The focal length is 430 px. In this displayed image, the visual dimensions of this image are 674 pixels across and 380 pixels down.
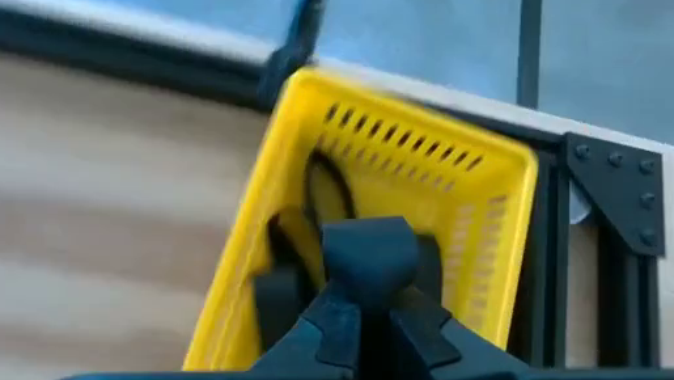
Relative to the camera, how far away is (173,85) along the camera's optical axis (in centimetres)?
21.7

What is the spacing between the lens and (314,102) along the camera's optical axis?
7.40 inches

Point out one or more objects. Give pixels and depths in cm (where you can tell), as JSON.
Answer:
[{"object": "yellow basket", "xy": [477, 235], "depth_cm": 20.6}, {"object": "dark rubber band", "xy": [322, 188]}]

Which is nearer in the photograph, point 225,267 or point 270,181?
point 225,267

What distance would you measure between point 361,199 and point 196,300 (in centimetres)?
9.6

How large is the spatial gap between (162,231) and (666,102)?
1.647 m

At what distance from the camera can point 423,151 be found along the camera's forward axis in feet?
0.662

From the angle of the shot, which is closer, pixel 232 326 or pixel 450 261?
pixel 232 326

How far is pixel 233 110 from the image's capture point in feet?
0.748

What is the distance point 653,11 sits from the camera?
1485mm

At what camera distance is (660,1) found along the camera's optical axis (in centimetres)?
150.4

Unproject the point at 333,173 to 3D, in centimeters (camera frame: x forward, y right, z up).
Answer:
(21.9, -0.2, 0.8)

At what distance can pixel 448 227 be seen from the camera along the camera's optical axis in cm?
22.6

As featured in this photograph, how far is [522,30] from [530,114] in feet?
4.114

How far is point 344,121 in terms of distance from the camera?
0.196m

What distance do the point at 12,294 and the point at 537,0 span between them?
1.573 meters

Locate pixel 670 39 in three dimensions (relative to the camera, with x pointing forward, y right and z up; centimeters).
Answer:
(146.1, 111.9, 50.1)

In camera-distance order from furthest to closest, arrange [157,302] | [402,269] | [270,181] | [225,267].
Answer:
1. [157,302]
2. [270,181]
3. [225,267]
4. [402,269]
